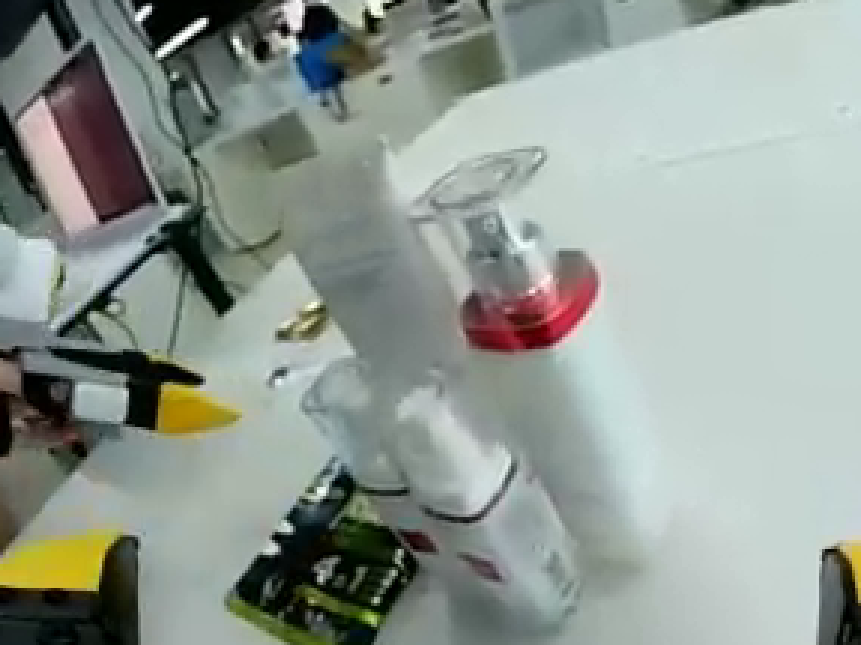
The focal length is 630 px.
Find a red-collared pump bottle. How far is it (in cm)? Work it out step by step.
Location: (551, 371)
Edges: (481, 388), (616, 340)
Size in the image = sqrt((616 - 481)^2 + (388 - 340)^2) = 143 px
Real size: about 4.5 cm
Distance = focal length * real size / size in the image = 630 * 4.5 / 143 = 19.8 cm
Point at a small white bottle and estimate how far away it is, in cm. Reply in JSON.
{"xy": [485, 500], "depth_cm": 18.5}
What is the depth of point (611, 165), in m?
0.62
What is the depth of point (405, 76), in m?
2.67
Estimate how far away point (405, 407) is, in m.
0.18
